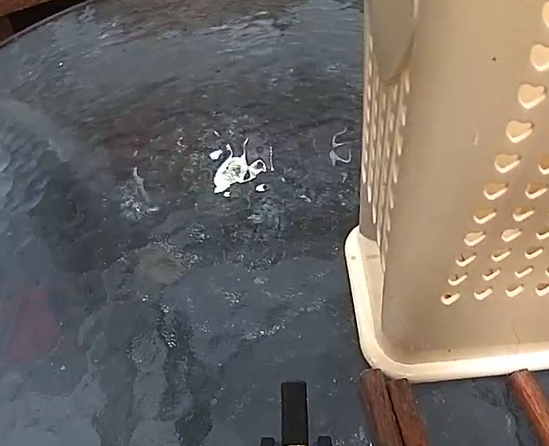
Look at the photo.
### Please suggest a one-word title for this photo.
Tabletop

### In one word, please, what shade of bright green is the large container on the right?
Beige

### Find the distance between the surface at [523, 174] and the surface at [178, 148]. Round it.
Approx. 7 inches

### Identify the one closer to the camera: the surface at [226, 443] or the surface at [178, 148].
The surface at [226, 443]

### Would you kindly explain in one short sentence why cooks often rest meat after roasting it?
Resting helps the meat hold on to its juices when it is cut.

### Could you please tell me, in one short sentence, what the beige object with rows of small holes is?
It appears to be a plastic basket or bin.

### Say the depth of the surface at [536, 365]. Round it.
Approx. 5 inches

